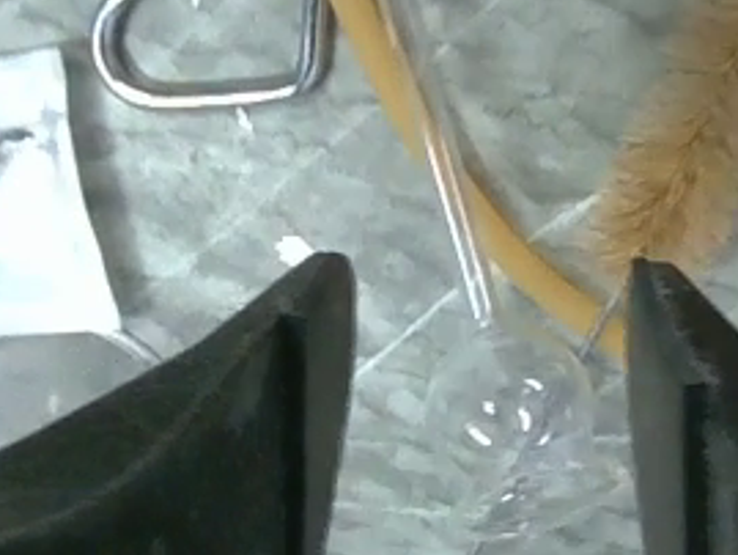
Prompt: Give me the direct distance from point <366, 4> to point <550, 380>.
A. 4.7 cm
B. 14.8 cm
C. 8.4 cm
D. 2.7 cm
Response: C

Prompt: What's the camera's distance to point <550, 380>?
A. 24.3 cm
B. 46.8 cm
Response: A

Prompt: Camera-to-point <179, 311> range?
A. 26.1 cm
B. 6.4 cm
C. 12.9 cm
Response: A

